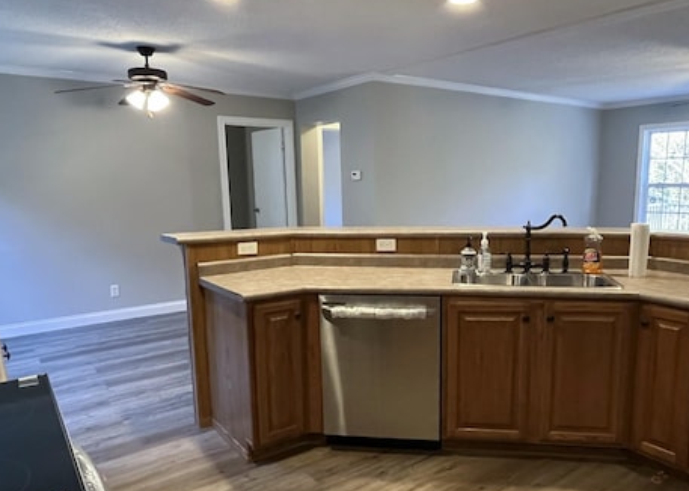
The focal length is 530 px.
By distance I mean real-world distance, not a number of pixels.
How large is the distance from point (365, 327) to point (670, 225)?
6.52 metres

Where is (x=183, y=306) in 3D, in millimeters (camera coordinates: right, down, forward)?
(-1833, 708, 6209)

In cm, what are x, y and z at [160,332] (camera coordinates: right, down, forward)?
(-178, 85, 529)

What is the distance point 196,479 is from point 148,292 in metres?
3.69

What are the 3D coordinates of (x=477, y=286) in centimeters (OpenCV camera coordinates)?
(66, 21, 260)

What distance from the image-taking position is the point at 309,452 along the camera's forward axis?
2823 millimetres

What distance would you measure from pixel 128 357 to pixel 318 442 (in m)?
2.33

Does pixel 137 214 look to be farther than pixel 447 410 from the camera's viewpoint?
Yes

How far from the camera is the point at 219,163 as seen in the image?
6289 mm

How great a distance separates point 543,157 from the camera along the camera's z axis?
714 centimetres

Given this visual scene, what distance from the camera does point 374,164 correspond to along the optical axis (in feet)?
18.4

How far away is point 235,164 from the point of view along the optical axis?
818 cm

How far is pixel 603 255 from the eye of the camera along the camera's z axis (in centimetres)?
305

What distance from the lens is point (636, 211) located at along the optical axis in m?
7.59

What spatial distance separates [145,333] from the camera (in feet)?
17.2

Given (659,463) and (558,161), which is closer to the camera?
(659,463)

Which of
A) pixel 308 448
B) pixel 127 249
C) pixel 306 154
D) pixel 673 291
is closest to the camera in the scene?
pixel 673 291

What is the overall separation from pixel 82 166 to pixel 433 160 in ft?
11.9

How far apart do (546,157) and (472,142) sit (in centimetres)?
152

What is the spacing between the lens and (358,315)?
2.62 metres

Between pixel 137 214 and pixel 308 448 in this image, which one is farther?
pixel 137 214

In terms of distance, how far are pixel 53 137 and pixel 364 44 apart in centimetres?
317

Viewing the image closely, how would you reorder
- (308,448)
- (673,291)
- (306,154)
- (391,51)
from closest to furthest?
1. (673,291)
2. (308,448)
3. (391,51)
4. (306,154)
